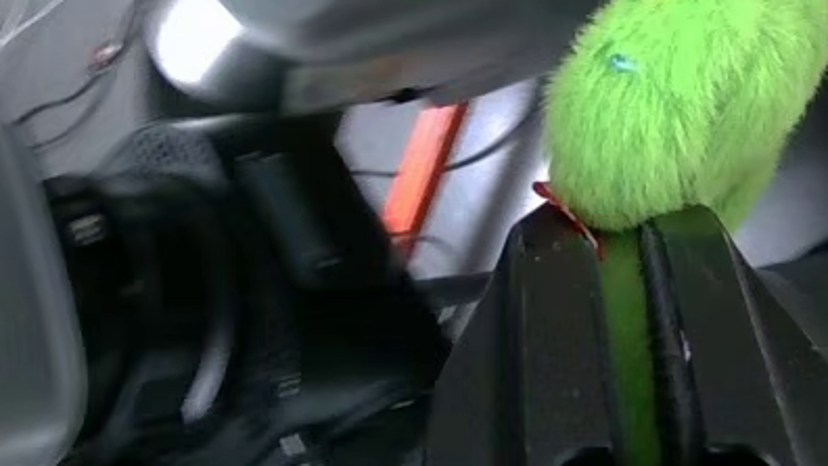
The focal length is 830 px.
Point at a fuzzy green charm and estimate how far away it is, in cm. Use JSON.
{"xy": [682, 92], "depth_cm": 8.5}
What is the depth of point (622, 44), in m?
0.088
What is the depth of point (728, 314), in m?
0.073
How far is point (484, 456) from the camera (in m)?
0.063
